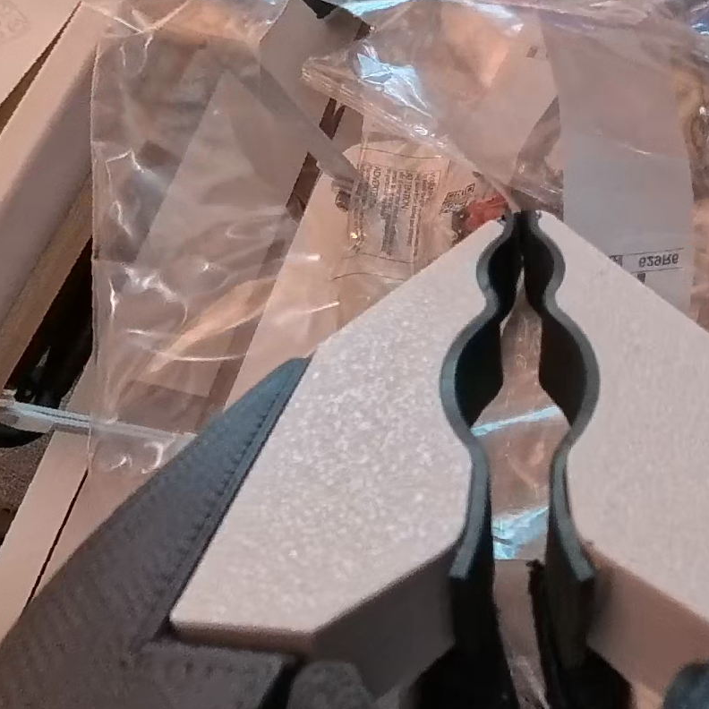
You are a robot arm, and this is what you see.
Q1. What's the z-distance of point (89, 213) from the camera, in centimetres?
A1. Looks like 23.7 centimetres.

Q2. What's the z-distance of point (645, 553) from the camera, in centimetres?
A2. Looks like 6.7 centimetres.

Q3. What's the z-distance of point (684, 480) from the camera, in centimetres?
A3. Looks like 7.2 centimetres.

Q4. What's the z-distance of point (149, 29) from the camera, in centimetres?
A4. Looks like 20.7 centimetres.

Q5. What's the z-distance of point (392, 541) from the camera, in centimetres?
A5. Looks like 7.4 centimetres.

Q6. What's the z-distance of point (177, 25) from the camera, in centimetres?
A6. Looks like 20.5 centimetres.

